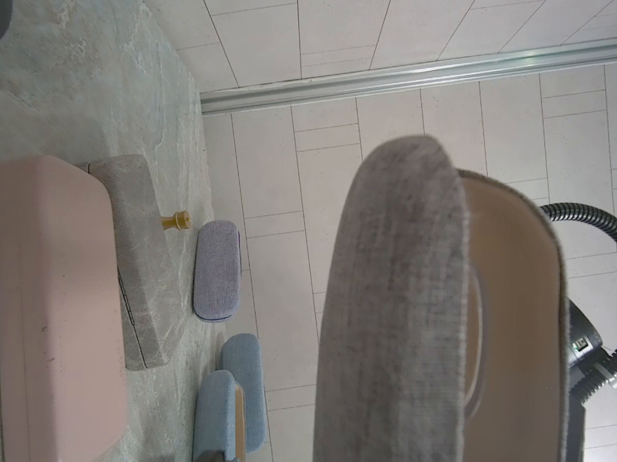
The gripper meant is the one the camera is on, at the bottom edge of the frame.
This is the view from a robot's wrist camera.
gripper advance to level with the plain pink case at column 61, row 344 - 8cm.
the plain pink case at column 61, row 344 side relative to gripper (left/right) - Left.
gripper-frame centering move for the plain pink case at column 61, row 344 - 12cm to the left and 3cm down.
